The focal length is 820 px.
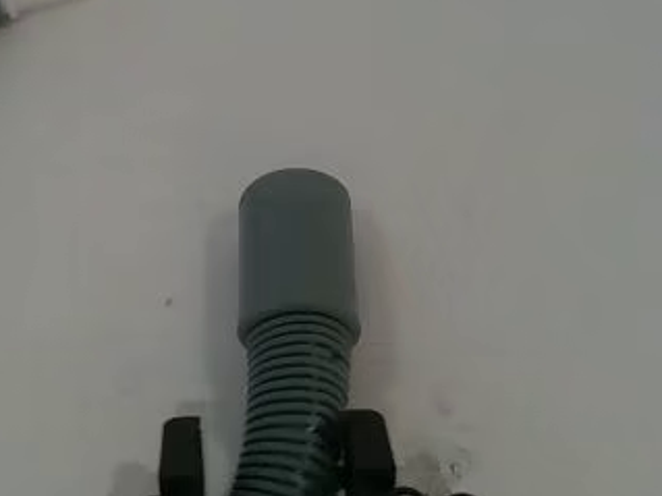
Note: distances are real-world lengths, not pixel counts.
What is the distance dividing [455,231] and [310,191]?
0.054 m

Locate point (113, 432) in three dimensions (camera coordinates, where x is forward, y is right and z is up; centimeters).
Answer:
(20.0, -5.5, -4.7)

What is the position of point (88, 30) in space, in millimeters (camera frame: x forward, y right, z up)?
(263, -80, 72)

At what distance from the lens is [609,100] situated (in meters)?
0.251

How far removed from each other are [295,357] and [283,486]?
2.7 centimetres

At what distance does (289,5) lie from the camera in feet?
0.881

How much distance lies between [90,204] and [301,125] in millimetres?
67

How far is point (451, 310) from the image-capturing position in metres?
0.217

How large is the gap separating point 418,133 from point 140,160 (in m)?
0.082

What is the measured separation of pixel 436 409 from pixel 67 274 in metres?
0.106

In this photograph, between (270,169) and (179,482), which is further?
(270,169)

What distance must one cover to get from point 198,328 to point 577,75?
13.8 cm

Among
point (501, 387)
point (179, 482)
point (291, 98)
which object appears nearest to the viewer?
point (179, 482)

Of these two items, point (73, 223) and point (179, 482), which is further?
point (73, 223)

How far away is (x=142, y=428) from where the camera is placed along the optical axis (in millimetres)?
200

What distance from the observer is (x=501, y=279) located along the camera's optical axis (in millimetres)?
222

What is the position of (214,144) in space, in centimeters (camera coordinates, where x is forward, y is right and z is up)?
(24.2, -3.5, 3.1)

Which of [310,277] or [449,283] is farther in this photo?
[449,283]

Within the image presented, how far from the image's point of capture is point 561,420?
204mm

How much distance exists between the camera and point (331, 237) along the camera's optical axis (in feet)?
0.619

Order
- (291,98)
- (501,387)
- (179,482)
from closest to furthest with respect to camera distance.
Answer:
(179,482) → (501,387) → (291,98)

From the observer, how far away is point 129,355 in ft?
0.688

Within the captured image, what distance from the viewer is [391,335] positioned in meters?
0.213
